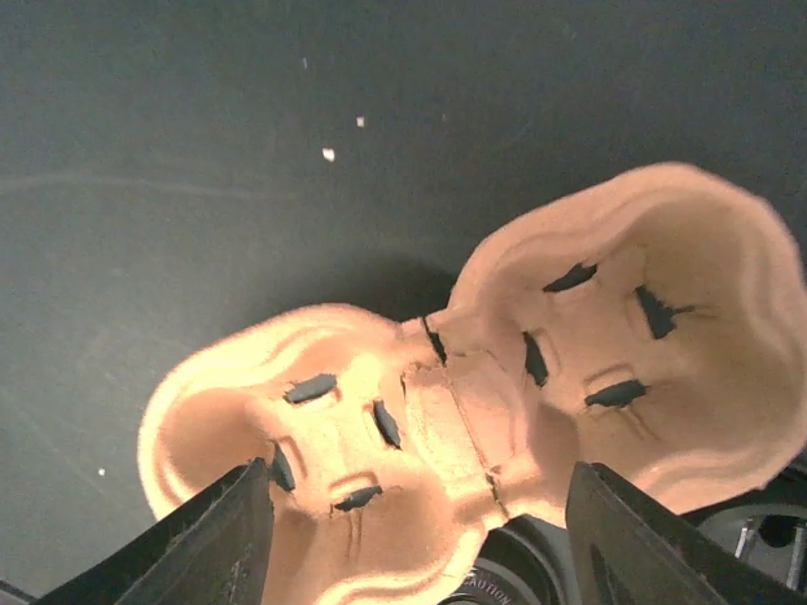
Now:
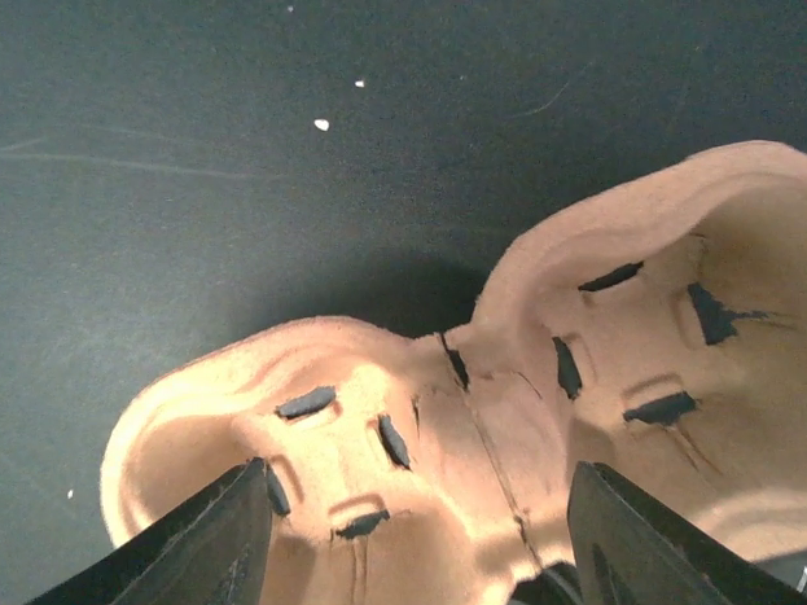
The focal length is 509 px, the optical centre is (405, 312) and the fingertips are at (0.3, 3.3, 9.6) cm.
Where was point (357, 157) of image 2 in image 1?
[357, 181]
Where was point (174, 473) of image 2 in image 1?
[197, 442]
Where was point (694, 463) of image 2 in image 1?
[641, 435]
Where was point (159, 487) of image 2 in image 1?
[186, 452]
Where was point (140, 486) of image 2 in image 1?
[171, 448]
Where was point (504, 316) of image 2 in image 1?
[474, 303]
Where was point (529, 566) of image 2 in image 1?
[498, 517]
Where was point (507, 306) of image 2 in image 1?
[476, 294]
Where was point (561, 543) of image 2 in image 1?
[527, 500]
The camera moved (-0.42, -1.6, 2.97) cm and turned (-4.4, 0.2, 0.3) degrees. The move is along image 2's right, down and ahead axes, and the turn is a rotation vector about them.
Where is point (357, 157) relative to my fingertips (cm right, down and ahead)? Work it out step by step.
Match in image 1: (357, 181)
Lens distortion: small
With the camera's turn undone = (357, 181) rotated by (4.4, -0.2, -0.3) degrees = (353, 139)
Disparity in y = 139 − 157 = -18 px
Pixels from centre = 139 − 312 = -173 px
Depth = (focal length × move down − pixels from centre × move ahead) / disparity = (509 × (-1.6) − (-173) × 2.97) / (-18) = (-814.4 − (-513.81)) / (-18) = -300.59 / (-18) = 16.7 cm
Right of the camera = (x − centre x) × depth / focal length = (357 − 405) × 16.7 / 509 = -1.6 cm
Down from the camera = (y − centre y) × depth / focal length = (157 − 312) × 16.7 / 509 = -5.1 cm
Offset = (right, down, depth) − fingertips = (-1.6, -5.1, 16.7) − (0.3, 3.3, 9.6) = (-1.9, -8.4, 7.1) cm
Between the fingers? no
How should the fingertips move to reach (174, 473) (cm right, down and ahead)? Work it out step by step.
Match in image 1: (197, 442)
Lens distortion: small
With the camera's turn undone = (197, 442) rotated by (4.4, -0.2, -0.3) degrees = (199, 402)
Disparity in y = 402 − 473 = -71 px
Pixels from centre = 402 − 312 = 90 px
Depth = (focal length × move down − pixels from centre × move ahead) / disparity = (509 × (-1.6) − 90 × 2.97) / (-71) = (-814.4 − 267.3) / (-71) = -1081.7 / (-71) = 15.2 cm
Right of the camera = (x − centre x) × depth / focal length = (174 − 405) × 15.2 / 509 = -6.9 cm
Down from the camera = (y − centre y) × depth / focal length = (473 − 312) × 15.2 / 509 = 4.8 cm
Offset = (right, down, depth) − fingertips = (-6.9, 4.8, 15.2) − (0.3, 3.3, 9.6) = (-7.2, 1.5, 5.6) cm
Between the fingers? no
